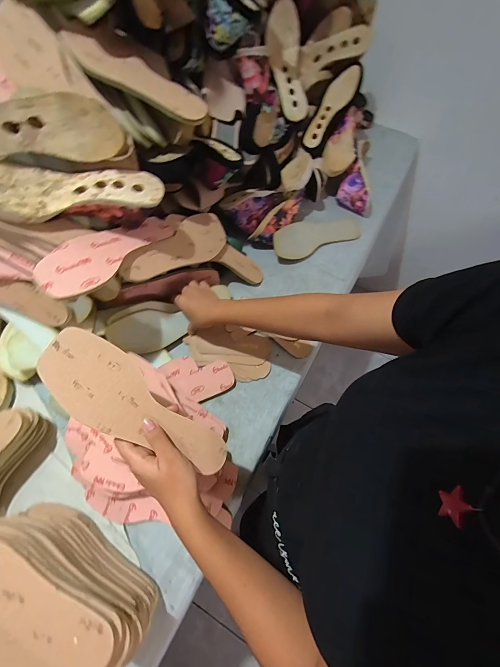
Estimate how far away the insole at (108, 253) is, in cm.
46.6
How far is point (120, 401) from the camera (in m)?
0.35
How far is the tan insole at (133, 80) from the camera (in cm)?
44.6
